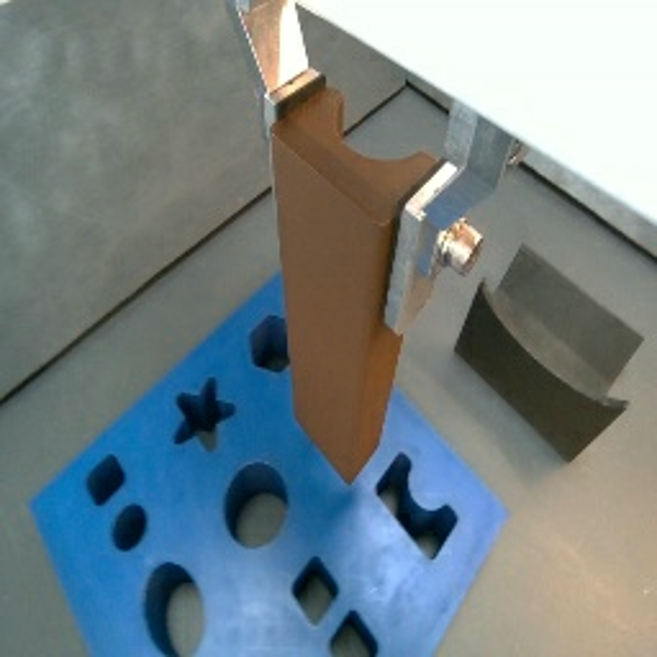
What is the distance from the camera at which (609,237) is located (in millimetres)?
451

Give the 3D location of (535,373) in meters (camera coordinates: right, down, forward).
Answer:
(0.171, 0.025, 0.319)

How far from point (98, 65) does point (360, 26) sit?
1.257 feet

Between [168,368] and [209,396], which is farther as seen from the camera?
[168,368]

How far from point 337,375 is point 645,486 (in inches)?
12.22

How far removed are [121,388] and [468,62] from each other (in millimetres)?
361

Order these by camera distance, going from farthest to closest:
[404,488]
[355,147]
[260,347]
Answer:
[355,147] > [260,347] > [404,488]

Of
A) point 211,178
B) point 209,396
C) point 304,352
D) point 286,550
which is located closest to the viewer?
point 304,352

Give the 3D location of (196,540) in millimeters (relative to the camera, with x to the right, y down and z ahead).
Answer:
(-80, 101, 256)

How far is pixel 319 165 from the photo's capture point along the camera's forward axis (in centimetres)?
12.3

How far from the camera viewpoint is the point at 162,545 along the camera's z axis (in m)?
0.255

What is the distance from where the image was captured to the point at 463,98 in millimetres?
76

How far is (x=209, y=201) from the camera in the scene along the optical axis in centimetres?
43.2

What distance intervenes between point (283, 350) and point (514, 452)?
21.0 cm

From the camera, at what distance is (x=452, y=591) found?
0.802 ft

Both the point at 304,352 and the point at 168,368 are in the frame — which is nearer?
the point at 304,352

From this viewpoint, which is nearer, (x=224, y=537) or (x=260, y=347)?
(x=224, y=537)

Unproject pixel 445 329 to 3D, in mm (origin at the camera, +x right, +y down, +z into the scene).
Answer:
(121, -1, 392)

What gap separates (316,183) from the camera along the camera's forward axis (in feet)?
0.409

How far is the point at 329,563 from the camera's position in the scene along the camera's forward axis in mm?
251

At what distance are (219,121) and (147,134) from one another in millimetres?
76

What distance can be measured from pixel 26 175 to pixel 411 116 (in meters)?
0.444

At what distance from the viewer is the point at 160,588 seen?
0.267m
